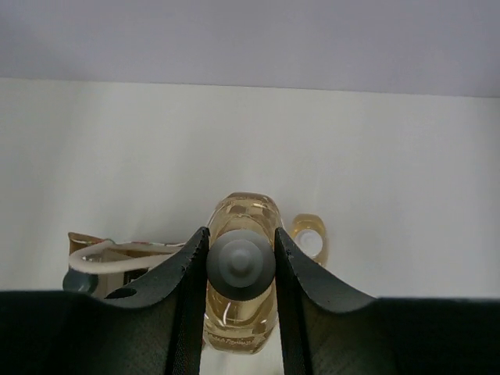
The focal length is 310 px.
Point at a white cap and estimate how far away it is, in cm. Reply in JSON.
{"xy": [308, 240], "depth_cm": 32.0}
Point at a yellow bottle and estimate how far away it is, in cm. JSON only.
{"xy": [238, 326], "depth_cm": 16.0}
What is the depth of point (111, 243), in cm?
37.5
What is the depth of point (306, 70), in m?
0.56
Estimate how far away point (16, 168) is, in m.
0.61
